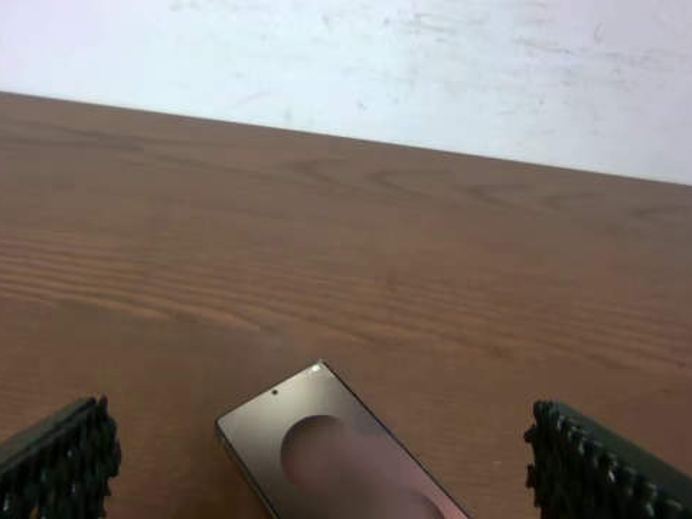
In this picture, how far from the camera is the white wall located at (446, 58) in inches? 21.5
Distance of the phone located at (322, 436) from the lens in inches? 10.2
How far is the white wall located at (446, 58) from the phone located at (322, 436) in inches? 18.0
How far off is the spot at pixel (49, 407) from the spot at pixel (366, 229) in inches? 11.2
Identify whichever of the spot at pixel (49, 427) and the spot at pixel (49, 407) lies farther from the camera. spot at pixel (49, 407)
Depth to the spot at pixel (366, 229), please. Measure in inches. 17.3
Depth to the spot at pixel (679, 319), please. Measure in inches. 15.9
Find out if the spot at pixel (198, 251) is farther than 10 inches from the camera yep
